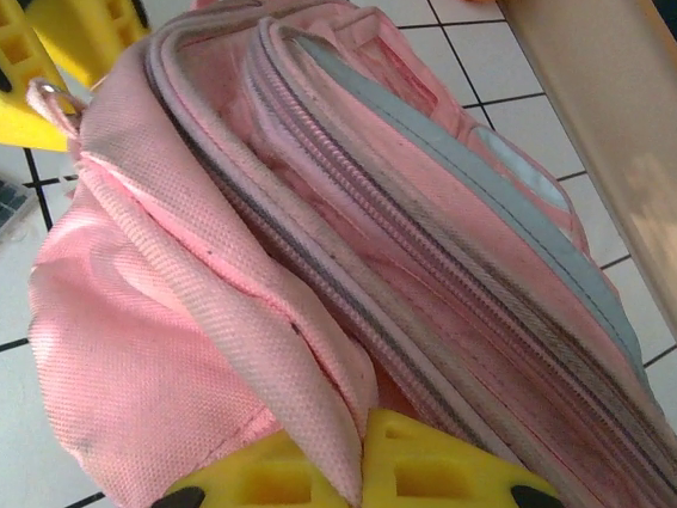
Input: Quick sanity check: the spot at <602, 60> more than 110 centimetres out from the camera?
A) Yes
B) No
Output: B)
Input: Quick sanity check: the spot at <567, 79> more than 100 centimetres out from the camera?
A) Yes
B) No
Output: B)
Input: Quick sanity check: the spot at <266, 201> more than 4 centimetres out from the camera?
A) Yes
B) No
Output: A)
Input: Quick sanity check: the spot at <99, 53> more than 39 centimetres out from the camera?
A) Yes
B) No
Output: B)
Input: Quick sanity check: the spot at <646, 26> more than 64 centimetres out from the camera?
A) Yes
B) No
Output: B)
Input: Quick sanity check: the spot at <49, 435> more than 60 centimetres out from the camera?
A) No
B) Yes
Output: A)
